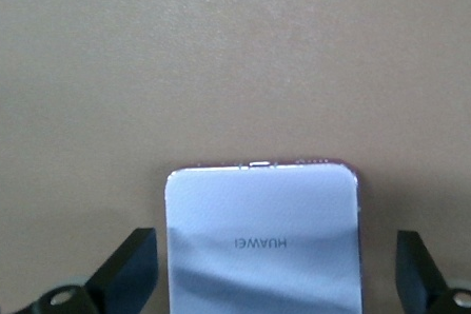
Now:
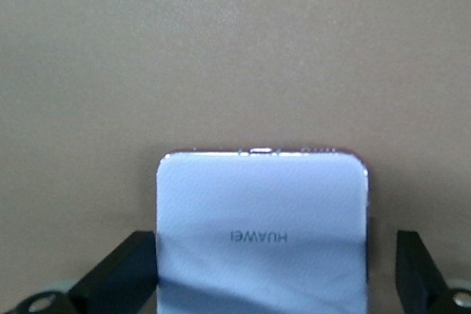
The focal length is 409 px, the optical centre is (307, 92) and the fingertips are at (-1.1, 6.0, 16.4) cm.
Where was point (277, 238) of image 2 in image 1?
[277, 244]
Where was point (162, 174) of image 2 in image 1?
[170, 189]
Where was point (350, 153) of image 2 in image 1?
[341, 163]
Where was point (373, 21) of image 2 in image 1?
[351, 35]
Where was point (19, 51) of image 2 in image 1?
[31, 92]
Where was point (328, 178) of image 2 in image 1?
[321, 187]
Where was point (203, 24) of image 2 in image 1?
[195, 53]
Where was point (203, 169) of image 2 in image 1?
[207, 183]
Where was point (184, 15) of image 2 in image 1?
[177, 45]
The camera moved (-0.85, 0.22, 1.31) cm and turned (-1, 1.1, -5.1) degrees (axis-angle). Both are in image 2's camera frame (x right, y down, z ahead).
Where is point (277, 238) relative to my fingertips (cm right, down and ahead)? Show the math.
Match in image 1: (277, 244)
Lens distortion: small
Corrected for the turn = (277, 244) rotated by (1, -1.1, 5.1) degrees = (256, 233)
Parallax in x = 256 − 277 = -21 px
Pixels from centre = 256 − 307 = -51 px
Depth = (focal length × move right − pixels from centre × move ahead) ÷ parallax = (409 × (-0.85) − (-51) × 1.31) ÷ (-21) = (-347.65 − (-66.81)) ÷ (-21) = -280.84 ÷ (-21) = 13.4 cm
Right of the camera = (x − centre x) × depth ÷ focal length = (277 − 307) × 13.4 ÷ 409 = -1.0 cm
Down from the camera = (y − centre y) × depth ÷ focal length = (238 − 92) × 13.4 ÷ 409 = 4.8 cm
From the fingertips = (right, down, depth) − fingertips = (-1.0, 4.8, 13.4) − (-1.1, 6.0, 16.4) = (0.1, -1.2, -3.0) cm
Between the fingers? maybe
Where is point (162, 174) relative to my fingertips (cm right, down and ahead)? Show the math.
Match in image 1: (170, 189)
Lens distortion: small
Corrected for the turn = (170, 189) rotated by (1, -1.1, 5.1) degrees = (154, 169)
Parallax in x = 154 − 162 = -8 px, too small to triangulate
Estimated depth ≈ 14.6 cm
Right of the camera = (x − centre x) × depth ÷ focal length = (162 − 307) × 14.6 ÷ 409 = -5.2 cm
Down from the camera = (y − centre y) × depth ÷ focal length = (174 − 92) × 14.6 ÷ 409 = 2.9 cm
From the fingertips = (right, down, depth) − fingertips = (-5.2, 2.9, 14.6) − (-1.1, 6.0, 16.4) = (-4.1, -3.1, -1.8) cm
Between the fingers? no
